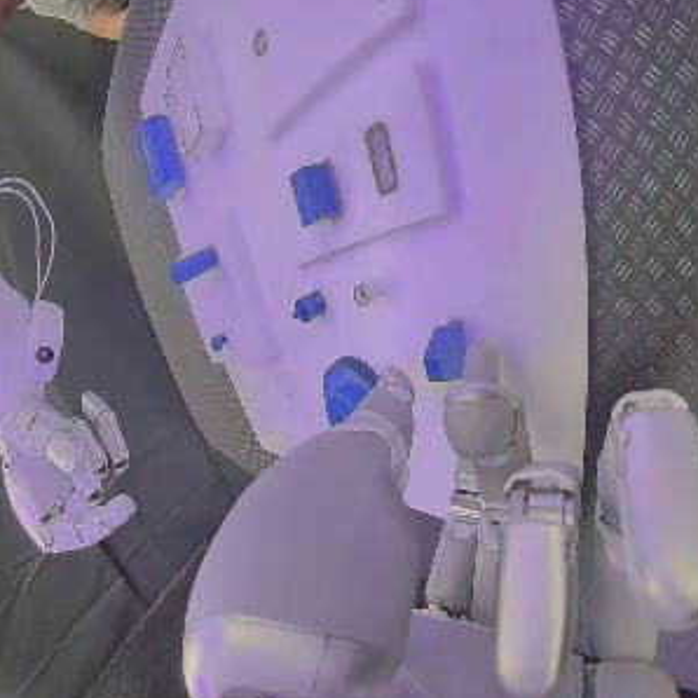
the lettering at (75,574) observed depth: can't see any lettering
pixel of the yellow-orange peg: can't see any yellow-orange peg
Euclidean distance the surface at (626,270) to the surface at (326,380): 182 mm
